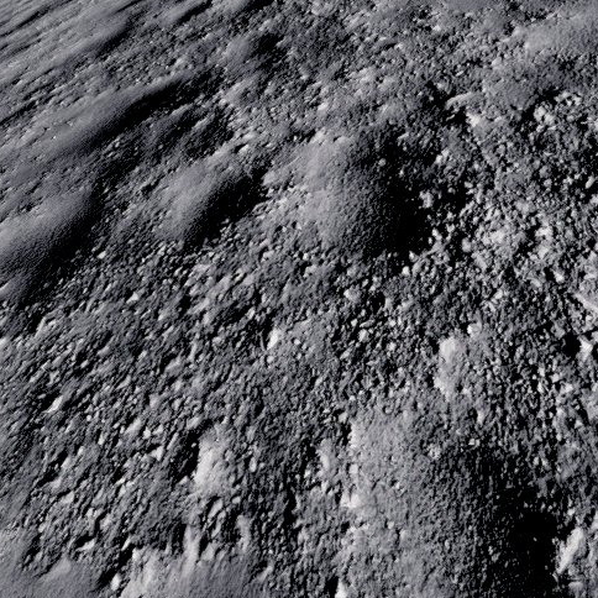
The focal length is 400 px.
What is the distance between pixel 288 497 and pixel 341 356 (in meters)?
0.55

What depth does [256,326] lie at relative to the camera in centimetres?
186

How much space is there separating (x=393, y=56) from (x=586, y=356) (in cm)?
259

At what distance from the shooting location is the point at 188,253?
2.26m

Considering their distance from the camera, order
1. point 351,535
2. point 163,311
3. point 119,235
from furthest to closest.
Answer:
point 119,235, point 163,311, point 351,535

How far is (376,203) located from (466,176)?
0.49 m

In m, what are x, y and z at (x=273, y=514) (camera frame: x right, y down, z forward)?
(-0.09, 0.73, 1.42)

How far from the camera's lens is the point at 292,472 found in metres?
1.48

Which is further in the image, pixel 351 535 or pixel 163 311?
pixel 163 311

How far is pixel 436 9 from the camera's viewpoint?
322 centimetres

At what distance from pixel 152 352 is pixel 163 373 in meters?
0.15

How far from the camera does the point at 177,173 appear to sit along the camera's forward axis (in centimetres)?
277

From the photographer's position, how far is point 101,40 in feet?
17.0

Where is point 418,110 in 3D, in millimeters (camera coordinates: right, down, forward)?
(770, -1229, 2490)

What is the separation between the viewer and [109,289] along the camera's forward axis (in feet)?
7.39

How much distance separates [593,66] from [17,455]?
373cm

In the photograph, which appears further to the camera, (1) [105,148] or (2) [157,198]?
(1) [105,148]

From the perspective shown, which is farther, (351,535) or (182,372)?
(182,372)

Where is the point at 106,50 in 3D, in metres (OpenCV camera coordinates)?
(-2.54, -3.29, 4.88)

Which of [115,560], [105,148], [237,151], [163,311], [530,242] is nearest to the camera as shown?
[115,560]

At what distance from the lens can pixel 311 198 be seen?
2.26m

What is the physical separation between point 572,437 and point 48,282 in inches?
108

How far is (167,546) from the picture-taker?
145 cm
